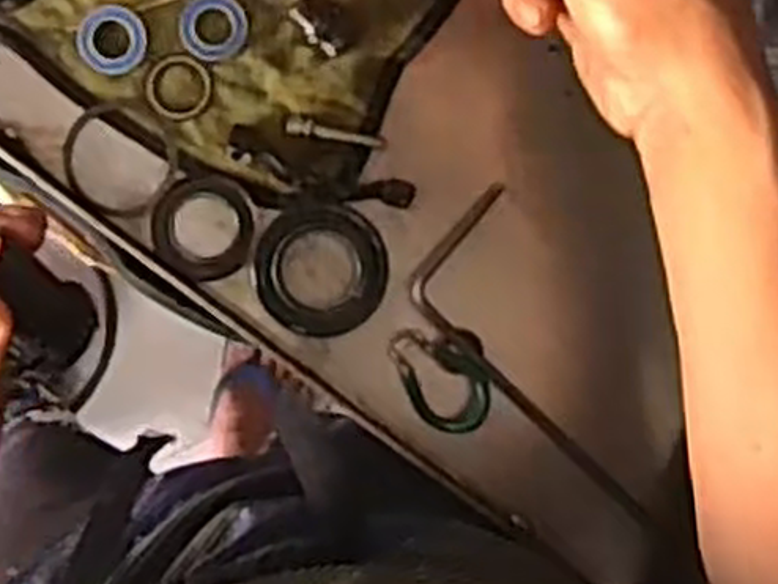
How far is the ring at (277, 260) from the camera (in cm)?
55.2
